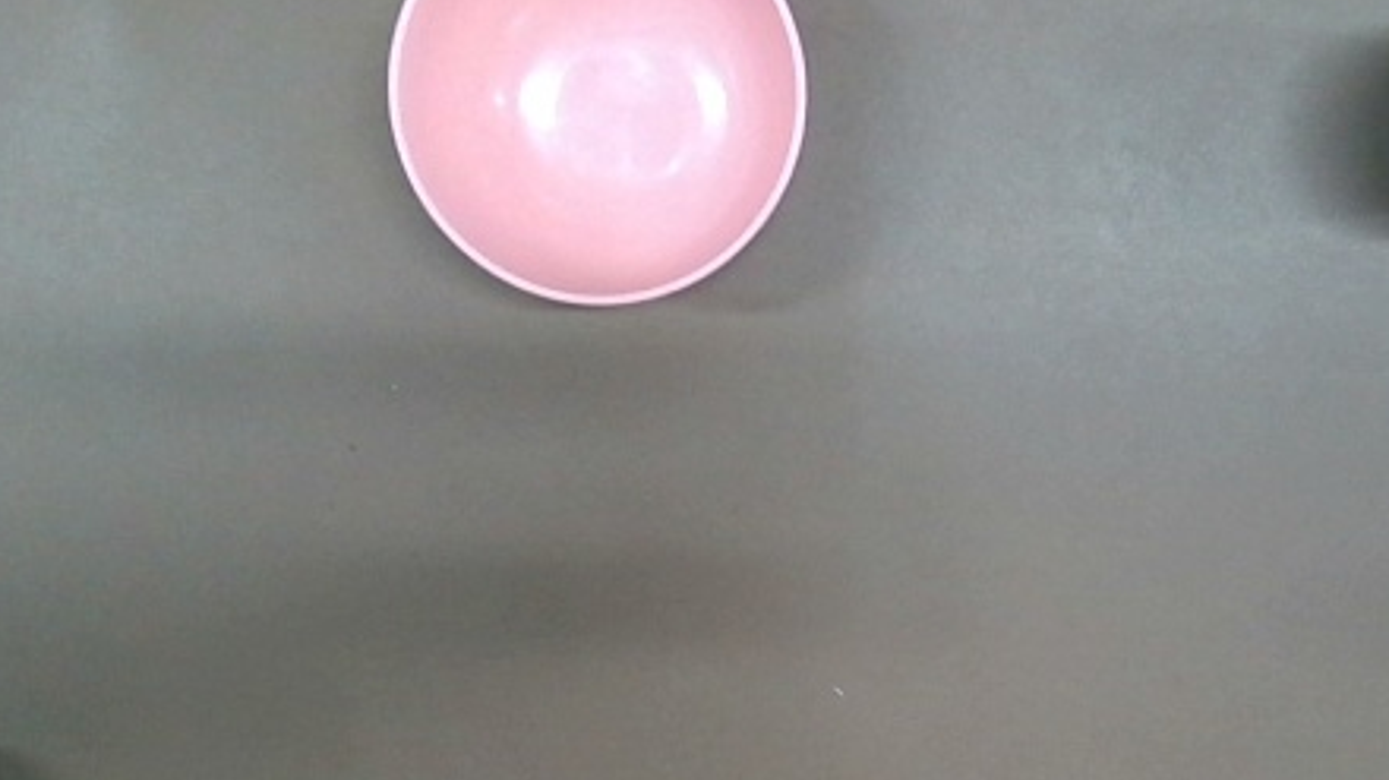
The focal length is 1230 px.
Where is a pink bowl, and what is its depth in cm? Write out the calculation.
Pixel: (598, 93)
Edge pixels: (389, 91), (803, 91)
Apparent size = 803 − 389 = 414 px
Real size ≈ 13.4 cm
Depth = focal length × real size / apparent size = 1230 × 13.4 / 414 = 39.8 cm
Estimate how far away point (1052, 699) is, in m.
0.473
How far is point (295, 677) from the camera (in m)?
0.472
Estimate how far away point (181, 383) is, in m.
0.458
